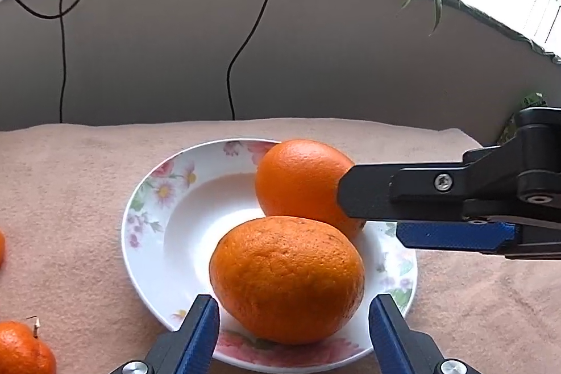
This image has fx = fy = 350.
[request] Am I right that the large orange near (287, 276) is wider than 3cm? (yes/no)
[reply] yes
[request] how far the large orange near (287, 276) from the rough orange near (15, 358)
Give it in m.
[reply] Somewhere around 0.128m.
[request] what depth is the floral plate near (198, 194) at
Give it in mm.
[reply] That's 230mm.
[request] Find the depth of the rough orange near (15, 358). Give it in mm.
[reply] The camera is 105mm from the rough orange near (15, 358).
